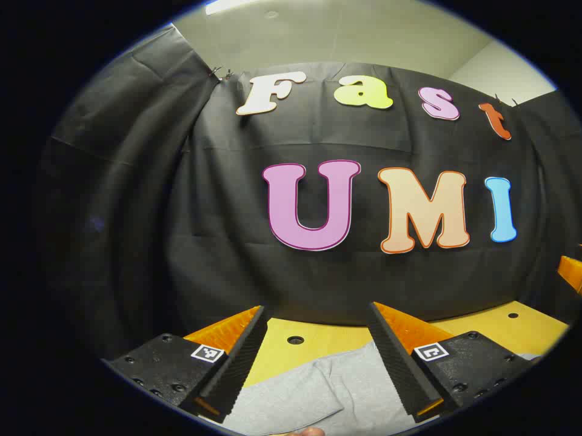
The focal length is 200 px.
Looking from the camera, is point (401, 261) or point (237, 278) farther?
point (237, 278)

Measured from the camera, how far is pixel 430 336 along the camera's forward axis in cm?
6.8

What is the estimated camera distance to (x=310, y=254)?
606mm

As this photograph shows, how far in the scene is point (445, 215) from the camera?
49.2 centimetres

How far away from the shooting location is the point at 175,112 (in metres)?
0.56

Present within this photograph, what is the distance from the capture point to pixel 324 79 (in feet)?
2.15

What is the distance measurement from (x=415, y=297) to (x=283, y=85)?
111.2 cm

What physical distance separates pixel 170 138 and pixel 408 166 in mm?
879

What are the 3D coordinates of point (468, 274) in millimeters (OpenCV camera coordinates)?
(598, 224, 428)

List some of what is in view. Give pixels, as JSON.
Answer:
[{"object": "yellow table", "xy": [499, 330]}]

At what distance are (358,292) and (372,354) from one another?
0.799ft

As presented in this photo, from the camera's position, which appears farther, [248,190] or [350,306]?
[248,190]

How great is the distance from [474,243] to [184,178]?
3.636ft

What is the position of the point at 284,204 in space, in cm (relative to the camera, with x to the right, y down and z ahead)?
(-2.4, -5.0, 63.2)

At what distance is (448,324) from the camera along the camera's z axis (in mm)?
402

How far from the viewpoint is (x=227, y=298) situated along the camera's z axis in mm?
637

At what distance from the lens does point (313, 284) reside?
1.966 feet

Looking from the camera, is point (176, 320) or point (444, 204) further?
point (176, 320)
